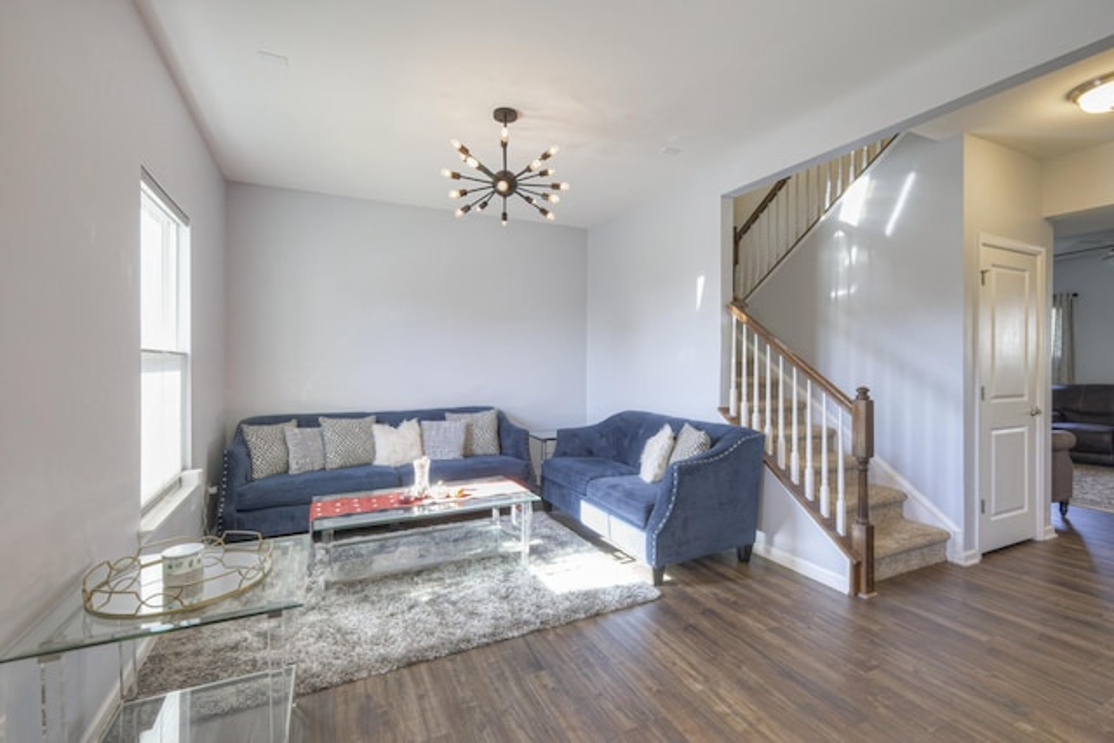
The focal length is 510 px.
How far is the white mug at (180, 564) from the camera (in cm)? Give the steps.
Edge pixels: (183, 542), (183, 587)
True size ≈ 14.6 cm
Size in pixels = 587 - 542 = 45 px
Depth = focal length * true size / size in pixels = 510 * 14.6 / 45 = 165.5 cm
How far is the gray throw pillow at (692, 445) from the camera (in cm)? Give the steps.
Edge pixels: (673, 443), (711, 443)
True size ≈ 25.5 cm
Size in pixels = 711 - 673 = 38 px
Depth = focal length * true size / size in pixels = 510 * 25.5 / 38 = 342.2 cm
